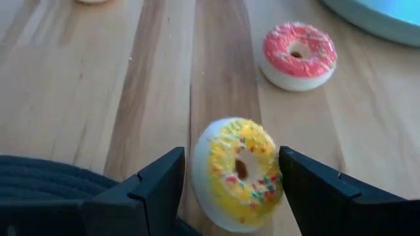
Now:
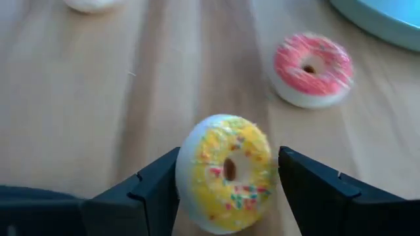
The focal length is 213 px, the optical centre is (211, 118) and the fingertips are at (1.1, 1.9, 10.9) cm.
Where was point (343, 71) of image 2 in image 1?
[327, 56]
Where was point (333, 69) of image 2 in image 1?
[317, 54]
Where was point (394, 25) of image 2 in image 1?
[379, 17]
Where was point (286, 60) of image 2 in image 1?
[275, 46]
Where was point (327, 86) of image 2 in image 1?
[312, 69]
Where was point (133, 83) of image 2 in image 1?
[131, 68]
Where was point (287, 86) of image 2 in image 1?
[275, 70]
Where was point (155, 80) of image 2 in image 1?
[152, 66]
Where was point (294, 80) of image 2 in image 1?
[282, 65]
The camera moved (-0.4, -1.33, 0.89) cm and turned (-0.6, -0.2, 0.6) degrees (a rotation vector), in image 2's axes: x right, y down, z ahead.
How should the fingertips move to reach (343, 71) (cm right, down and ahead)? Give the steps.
Match in image 1: (327, 56)
Lens distortion: small
With the camera's turn undone = (327, 56) rotated by (0.6, 0.2, -0.6) degrees = (328, 52)
Parallax in y = 52 − 71 = -19 px
Pixels from centre = 52 − 118 = -66 px
Depth = (focal length × move down − pixels from centre × move ahead) ÷ parallax = (213 × (-1.33) − (-66) × 0.89) ÷ (-19) = (-283.29 − (-58.74)) ÷ (-19) = -224.55 ÷ (-19) = 11.8 cm
Right of the camera = (x − centre x) × depth ÷ focal length = (343 − 211) × 11.8 ÷ 213 = 7.3 cm
Down from the camera = (y − centre y) × depth ÷ focal length = (71 − 118) × 11.8 ÷ 213 = -2.6 cm
From the fingertips = (right, down, depth) − fingertips = (7.3, -2.6, 11.8) − (1.1, 1.9, 10.9) = (6.2, -4.5, 0.9) cm
Between the fingers? no
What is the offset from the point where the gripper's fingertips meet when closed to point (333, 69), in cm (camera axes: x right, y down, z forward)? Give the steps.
Match in image 1: (317, 54)
Lens distortion: small
With the camera's turn undone = (317, 54) rotated by (0.6, 0.2, -0.6) degrees = (318, 50)
Parallax in y = 50 − 69 = -19 px
Pixels from centre = 50 − 118 = -68 px
Depth = (focal length × move down − pixels from centre × move ahead) ÷ parallax = (213 × (-1.33) − (-68) × 0.89) ÷ (-19) = (-283.29 − (-60.52)) ÷ (-19) = -222.77 ÷ (-19) = 11.7 cm
Right of the camera = (x − centre x) × depth ÷ focal length = (333 − 211) × 11.7 ÷ 213 = 6.7 cm
Down from the camera = (y − centre y) × depth ÷ focal length = (69 − 118) × 11.7 ÷ 213 = -2.7 cm
From the fingertips = (right, down, depth) − fingertips = (6.7, -2.7, 11.7) − (1.1, 1.9, 10.9) = (5.6, -4.6, 0.8) cm
Between the fingers? no
